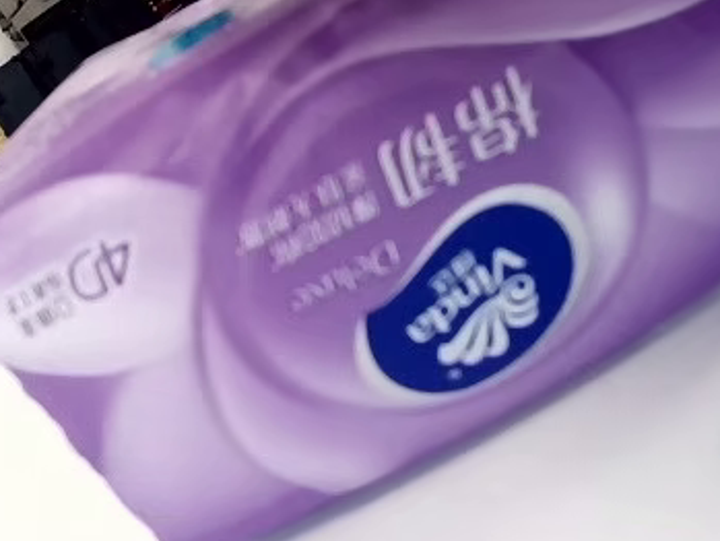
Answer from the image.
From where this photo was taken, how far away is the spot at pixel (611, 9) in cm? No need to be exact.
About 10 centimeters from the camera.

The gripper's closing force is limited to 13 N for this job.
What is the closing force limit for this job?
13 N.

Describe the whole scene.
A purple Vinda pack, printed with Chinese characters and a dark blue logo, fills most of the view and appears upside down. It is on a plain white surface. Some dark, unclear things show in the top left corner.

Range to the pack at (434, 244) in cm? No need to be exact.
Maybe 11 centimeters.

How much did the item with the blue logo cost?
The photo can't show that.

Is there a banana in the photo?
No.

